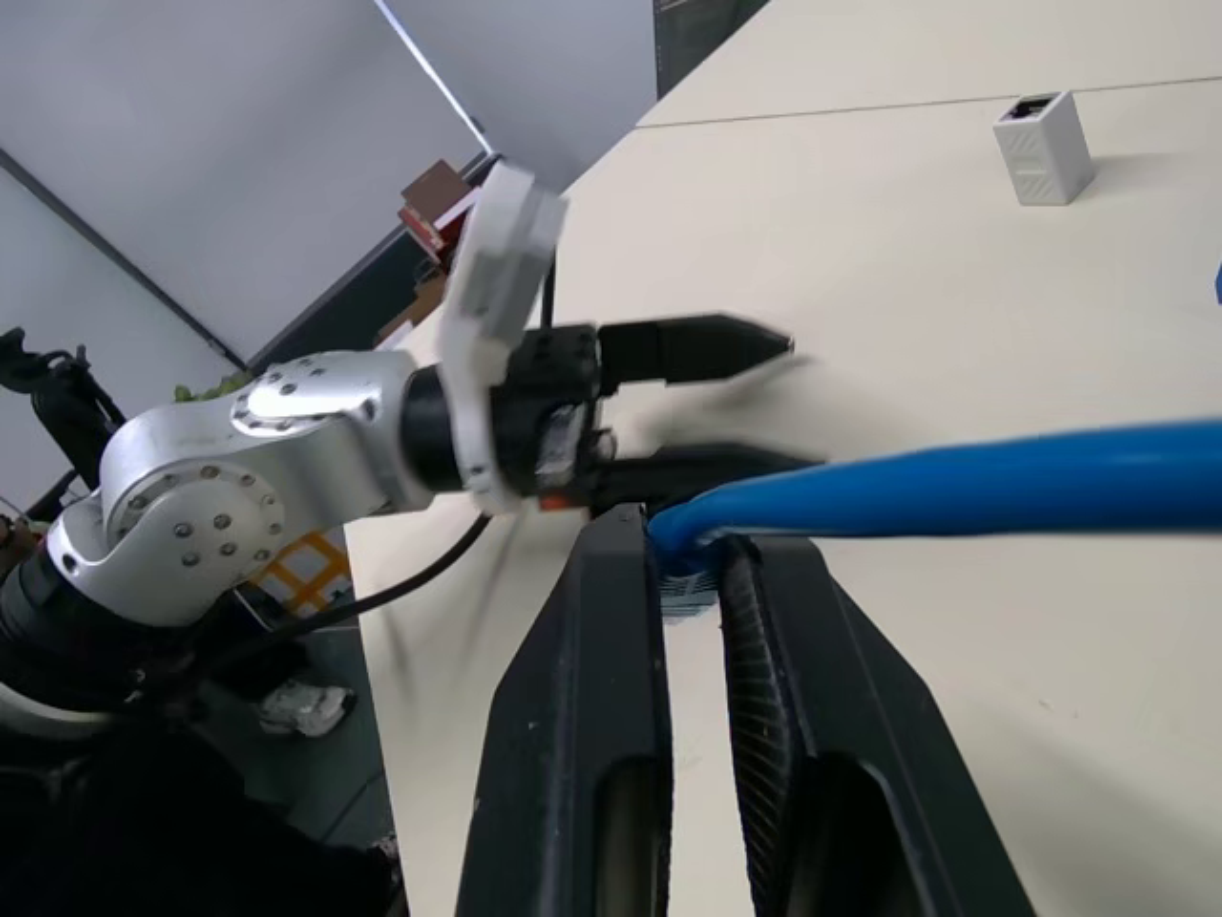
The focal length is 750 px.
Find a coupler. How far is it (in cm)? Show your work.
Location: (1045, 146)
Edges: (1028, 95), (1059, 206)
Size in pixels = sqrt((1059 - 1028)^2 + (206 - 95)^2) = 115 px
Real size: about 4.6 cm
Distance = focal length * real size / size in pixels = 750 * 4.6 / 115 = 30.0 cm
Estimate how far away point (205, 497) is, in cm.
25.1
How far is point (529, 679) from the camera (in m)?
0.067
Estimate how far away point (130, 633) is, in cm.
27.1
